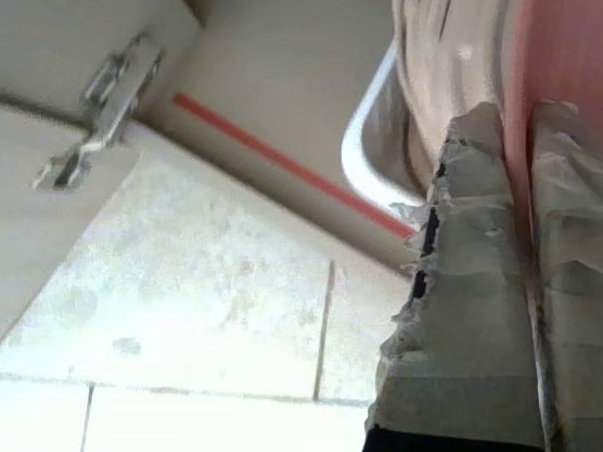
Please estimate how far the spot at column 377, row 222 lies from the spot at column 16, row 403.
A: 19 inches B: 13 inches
B: 13 inches
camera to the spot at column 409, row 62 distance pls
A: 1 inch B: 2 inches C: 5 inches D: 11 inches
D: 11 inches
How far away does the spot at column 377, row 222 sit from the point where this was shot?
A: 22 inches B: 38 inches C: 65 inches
A: 22 inches
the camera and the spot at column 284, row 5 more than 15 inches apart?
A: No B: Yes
B: Yes
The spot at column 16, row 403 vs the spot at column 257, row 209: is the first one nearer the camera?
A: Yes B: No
B: No
